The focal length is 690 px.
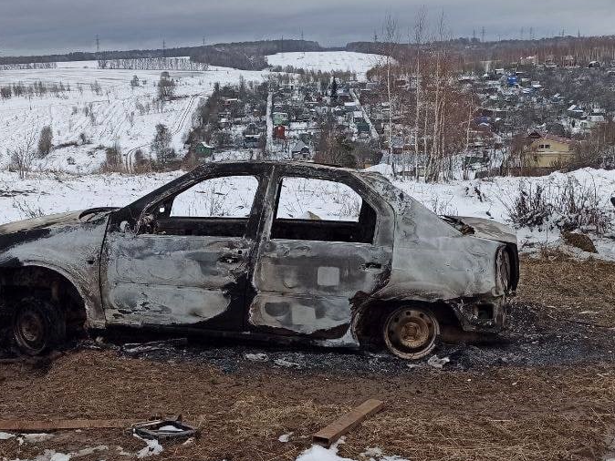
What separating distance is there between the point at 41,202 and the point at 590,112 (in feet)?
219

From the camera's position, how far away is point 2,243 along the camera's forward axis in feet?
18.8

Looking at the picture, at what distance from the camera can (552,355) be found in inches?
238

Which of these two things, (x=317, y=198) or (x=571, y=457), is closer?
(x=571, y=457)

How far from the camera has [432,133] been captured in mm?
28652

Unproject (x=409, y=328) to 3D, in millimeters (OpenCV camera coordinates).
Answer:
(832, 814, 5711)

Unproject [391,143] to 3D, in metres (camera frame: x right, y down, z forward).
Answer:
(3.54, -3.65, 30.22)

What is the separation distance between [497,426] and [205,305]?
7.90ft

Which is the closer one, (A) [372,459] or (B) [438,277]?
(A) [372,459]

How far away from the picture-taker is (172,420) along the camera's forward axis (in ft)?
14.0

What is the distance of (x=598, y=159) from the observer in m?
31.7

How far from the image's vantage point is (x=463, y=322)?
5.61 m

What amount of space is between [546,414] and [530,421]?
0.19 meters

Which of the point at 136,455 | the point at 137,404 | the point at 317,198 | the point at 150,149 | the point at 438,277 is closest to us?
the point at 136,455

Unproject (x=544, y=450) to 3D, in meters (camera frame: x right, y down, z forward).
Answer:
(1.39, 1.30, 4.08)

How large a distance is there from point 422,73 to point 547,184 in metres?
13.1

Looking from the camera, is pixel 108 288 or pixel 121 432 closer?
pixel 121 432

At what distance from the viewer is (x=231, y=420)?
440 centimetres

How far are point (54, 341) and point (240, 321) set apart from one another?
165 cm

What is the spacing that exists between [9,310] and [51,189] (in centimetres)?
1130

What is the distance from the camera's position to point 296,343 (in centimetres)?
555

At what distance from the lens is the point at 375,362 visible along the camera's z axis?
565cm

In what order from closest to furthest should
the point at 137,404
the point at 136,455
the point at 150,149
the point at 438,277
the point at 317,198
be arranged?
1. the point at 136,455
2. the point at 137,404
3. the point at 438,277
4. the point at 317,198
5. the point at 150,149
